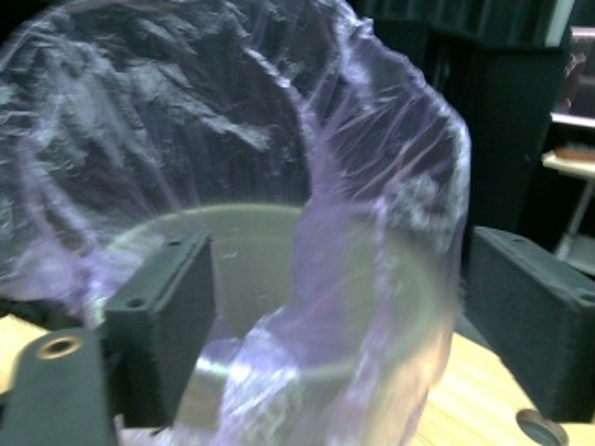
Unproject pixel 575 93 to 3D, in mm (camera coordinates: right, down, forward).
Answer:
(1104, -513, 1568)

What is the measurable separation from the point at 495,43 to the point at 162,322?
6.860 ft

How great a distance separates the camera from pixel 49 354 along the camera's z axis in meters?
0.06

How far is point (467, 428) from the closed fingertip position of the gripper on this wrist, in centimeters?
38.9

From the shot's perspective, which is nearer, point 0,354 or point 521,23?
point 0,354

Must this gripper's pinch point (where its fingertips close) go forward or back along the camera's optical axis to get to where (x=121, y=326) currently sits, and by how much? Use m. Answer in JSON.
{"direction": "back", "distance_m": 0.044}

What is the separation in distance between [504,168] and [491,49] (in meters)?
0.54

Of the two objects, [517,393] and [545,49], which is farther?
[545,49]

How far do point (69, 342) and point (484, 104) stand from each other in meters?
2.04

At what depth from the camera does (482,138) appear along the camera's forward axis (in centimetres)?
181.7

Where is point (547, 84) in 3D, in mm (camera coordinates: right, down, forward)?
(938, -519, 1485)

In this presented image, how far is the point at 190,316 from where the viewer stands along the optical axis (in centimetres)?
8.5

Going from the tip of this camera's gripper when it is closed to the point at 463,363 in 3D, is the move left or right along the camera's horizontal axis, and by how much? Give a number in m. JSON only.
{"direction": "right", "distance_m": 0.195}

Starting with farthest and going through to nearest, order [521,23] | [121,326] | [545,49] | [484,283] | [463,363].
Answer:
[521,23] > [545,49] > [463,363] > [484,283] > [121,326]

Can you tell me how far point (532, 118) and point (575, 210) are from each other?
0.46 metres

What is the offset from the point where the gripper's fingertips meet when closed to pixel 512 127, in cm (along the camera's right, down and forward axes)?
(87.6, -40.2, 152.9)

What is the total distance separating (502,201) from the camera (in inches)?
66.91

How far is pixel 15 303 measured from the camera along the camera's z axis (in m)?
0.23

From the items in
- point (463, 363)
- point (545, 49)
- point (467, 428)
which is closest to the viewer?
point (467, 428)

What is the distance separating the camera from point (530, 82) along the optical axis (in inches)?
61.39

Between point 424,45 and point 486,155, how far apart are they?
612mm

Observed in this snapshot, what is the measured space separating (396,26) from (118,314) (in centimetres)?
166.5

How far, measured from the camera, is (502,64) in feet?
5.58

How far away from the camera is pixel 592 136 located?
61.19 inches

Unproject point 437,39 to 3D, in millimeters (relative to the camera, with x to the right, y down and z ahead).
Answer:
(587, -765, 1667)

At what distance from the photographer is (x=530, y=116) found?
1553 mm
